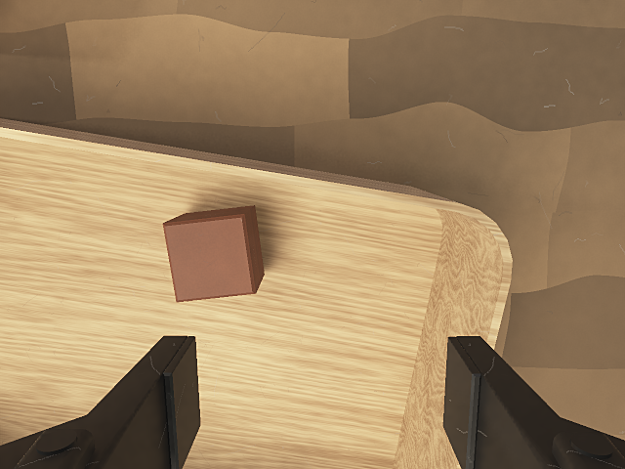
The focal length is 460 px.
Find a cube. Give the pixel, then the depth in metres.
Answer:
[214, 253], 0.215 metres

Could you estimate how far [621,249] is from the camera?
25.5cm

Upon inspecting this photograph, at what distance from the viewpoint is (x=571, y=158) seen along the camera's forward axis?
0.247 meters

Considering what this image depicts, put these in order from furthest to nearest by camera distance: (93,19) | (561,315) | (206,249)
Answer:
(561,315) > (93,19) > (206,249)

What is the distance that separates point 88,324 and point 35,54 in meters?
0.148

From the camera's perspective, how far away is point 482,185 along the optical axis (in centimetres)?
25.0

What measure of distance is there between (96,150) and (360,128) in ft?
0.439

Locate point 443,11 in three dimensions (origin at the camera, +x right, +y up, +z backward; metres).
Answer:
(0.067, 0.113, -0.235)

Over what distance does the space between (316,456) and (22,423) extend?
17.5 centimetres

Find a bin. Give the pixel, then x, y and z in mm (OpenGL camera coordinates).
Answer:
(269,354), at (-25, -68, -265)

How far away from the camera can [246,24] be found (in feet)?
0.779

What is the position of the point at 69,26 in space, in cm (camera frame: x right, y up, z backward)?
(-12.5, 10.7, -23.8)

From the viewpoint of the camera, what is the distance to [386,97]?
24.3 cm

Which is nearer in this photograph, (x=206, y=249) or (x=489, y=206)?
(x=206, y=249)

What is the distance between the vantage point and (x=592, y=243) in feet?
0.836

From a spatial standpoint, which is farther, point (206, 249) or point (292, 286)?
point (292, 286)

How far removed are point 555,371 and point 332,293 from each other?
138mm

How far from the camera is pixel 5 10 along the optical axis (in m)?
0.237

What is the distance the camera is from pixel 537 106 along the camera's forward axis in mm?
243
